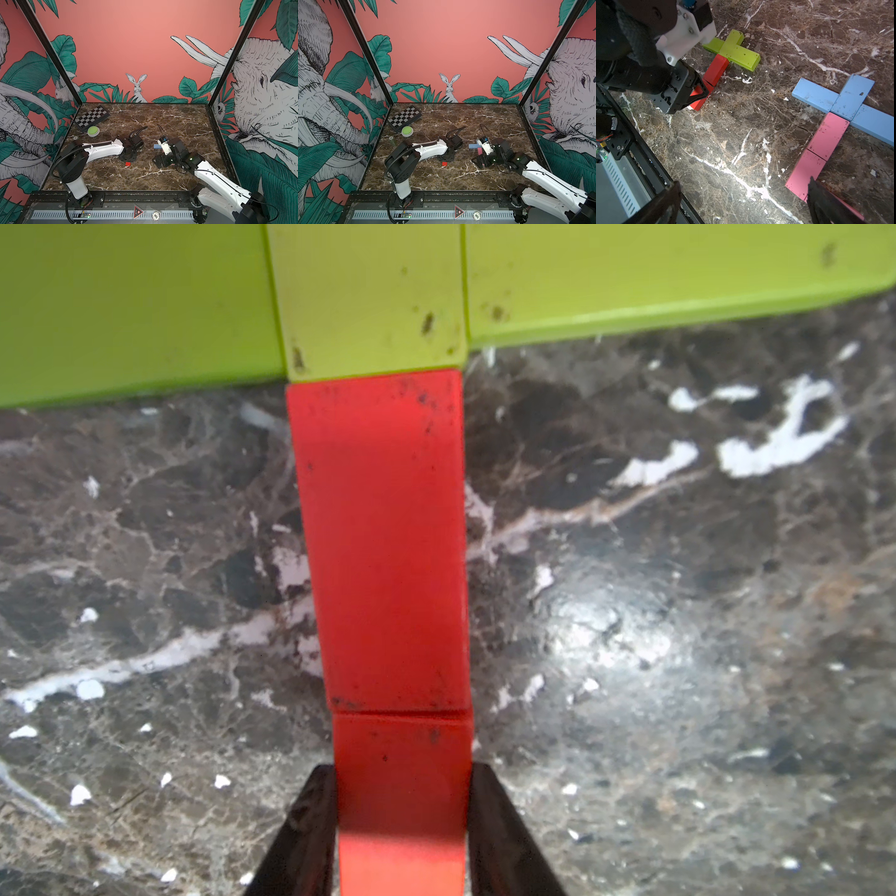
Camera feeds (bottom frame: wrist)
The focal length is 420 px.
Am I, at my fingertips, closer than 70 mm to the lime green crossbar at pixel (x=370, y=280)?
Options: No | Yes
No
